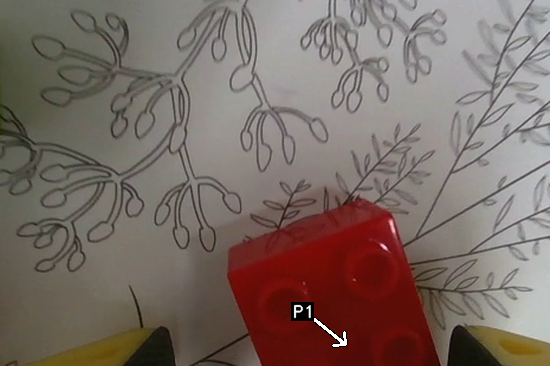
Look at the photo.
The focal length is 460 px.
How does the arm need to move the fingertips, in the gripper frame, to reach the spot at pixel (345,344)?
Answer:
right: 6 millimetres, then up: 7 millimetres, then back: 6 millimetres
